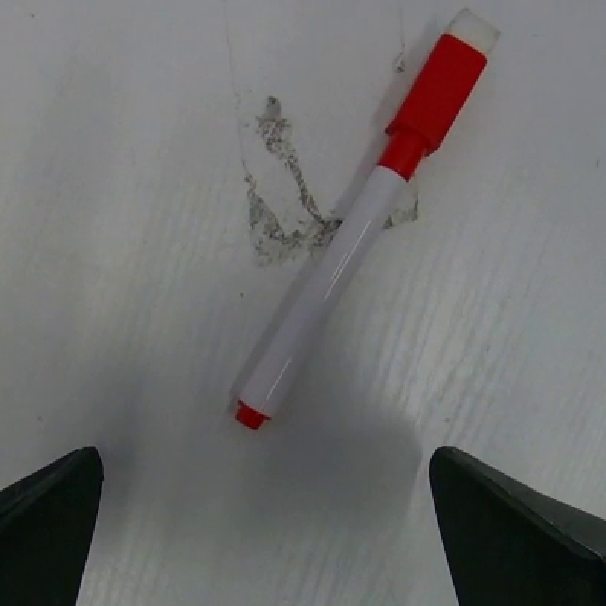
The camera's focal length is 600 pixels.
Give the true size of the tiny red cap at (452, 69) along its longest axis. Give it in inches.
1.3 inches.
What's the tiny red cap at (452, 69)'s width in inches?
0.5 inches.
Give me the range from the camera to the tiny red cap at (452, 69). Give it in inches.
5.6 inches.
